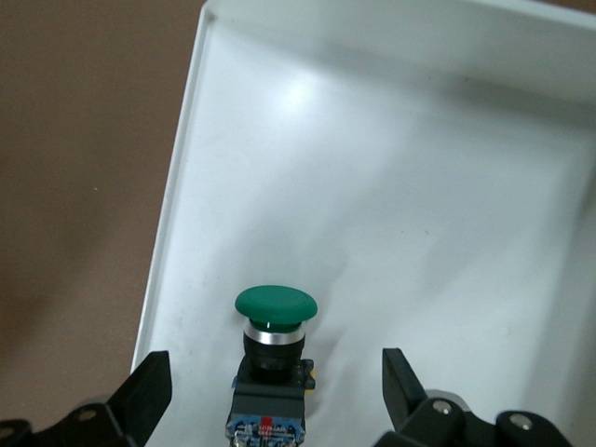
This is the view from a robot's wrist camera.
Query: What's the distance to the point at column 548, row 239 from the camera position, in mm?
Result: About 190mm from the camera.
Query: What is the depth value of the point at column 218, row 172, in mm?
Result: Roughly 190mm.
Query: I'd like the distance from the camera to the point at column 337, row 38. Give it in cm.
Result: The camera is 18.2cm from the point at column 337, row 38.
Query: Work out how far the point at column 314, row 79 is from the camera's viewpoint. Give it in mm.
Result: It's 189mm away.
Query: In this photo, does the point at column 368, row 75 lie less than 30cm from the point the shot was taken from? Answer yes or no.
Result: Yes.
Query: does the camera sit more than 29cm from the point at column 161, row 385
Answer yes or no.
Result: No.
